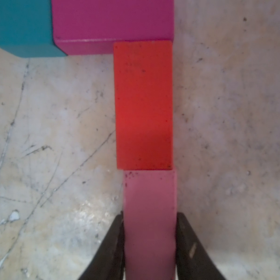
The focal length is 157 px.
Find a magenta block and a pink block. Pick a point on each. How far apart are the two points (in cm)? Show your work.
Magenta block: at (112, 22), depth ≈ 7.8 cm
Pink block: at (149, 218), depth ≈ 8.3 cm
Difference in the image plane ≈ 9.5 cm
Depth difference = 8.3 − 7.8 = 0.5 cm
Straight-line distance = √(difference in the image plane² + depth difference²) = √(9.5² + 0.5²) = 9.5 cm
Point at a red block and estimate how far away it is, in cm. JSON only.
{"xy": [143, 103], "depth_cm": 8.0}
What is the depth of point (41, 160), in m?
0.098
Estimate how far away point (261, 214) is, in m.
0.097
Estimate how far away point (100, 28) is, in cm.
7.8
